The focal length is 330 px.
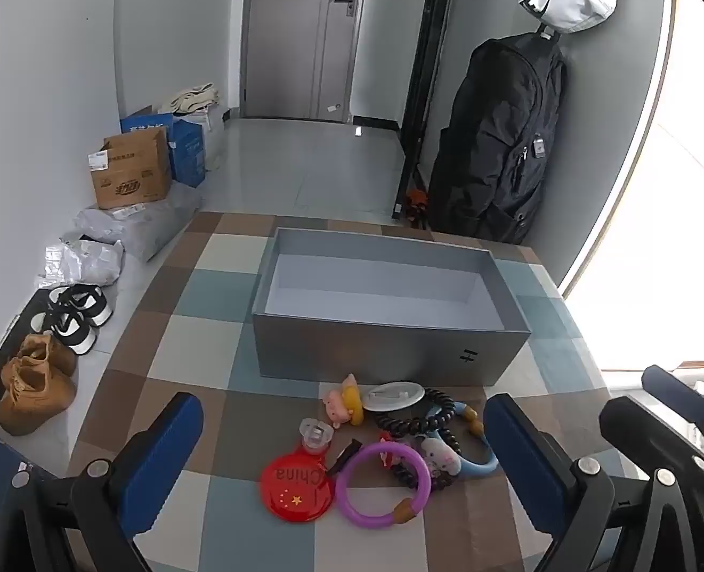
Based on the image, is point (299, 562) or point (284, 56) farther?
point (284, 56)

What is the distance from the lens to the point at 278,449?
18.0 cm

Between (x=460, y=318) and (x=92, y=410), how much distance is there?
1.022 feet

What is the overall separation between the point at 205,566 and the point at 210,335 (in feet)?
0.556

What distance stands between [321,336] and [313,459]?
75 mm

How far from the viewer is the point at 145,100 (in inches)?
43.26

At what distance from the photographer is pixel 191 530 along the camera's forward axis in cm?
12.9

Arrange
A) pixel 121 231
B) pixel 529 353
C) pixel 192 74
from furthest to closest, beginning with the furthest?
pixel 192 74 > pixel 121 231 > pixel 529 353

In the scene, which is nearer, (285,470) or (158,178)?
(285,470)

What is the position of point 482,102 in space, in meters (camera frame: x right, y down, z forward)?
(0.225, -0.319, 0.471)

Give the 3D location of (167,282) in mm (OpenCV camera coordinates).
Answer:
(-172, -5, 273)

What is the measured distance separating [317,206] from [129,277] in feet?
2.463

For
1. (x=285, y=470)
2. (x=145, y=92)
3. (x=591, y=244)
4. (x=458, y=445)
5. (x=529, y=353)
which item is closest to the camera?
(x=285, y=470)

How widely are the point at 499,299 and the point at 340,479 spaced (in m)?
0.178

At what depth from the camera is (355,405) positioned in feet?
0.626

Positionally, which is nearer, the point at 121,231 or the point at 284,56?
the point at 121,231

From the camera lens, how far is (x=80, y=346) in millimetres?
600

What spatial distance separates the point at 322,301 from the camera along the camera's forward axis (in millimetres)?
283

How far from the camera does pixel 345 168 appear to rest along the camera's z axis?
1.618 m

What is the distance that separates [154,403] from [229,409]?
55 millimetres

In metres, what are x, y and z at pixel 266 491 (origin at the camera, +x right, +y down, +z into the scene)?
(-0.048, 0.115, 0.154)

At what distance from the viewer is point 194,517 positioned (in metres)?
0.135

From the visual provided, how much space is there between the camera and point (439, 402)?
201 millimetres
